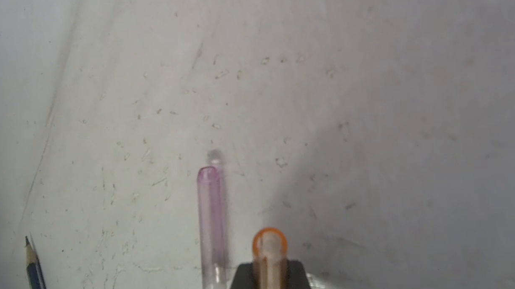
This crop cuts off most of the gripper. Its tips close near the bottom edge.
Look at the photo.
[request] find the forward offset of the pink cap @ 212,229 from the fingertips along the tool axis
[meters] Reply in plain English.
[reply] In the gripper's forward direction, the gap from the tips to the pink cap @ 212,229 measures 0.021 meters.
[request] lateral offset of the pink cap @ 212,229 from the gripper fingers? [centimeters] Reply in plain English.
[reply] Relative to the jaws, the side-to-side position of the pink cap @ 212,229 is 2.3 centimeters left.
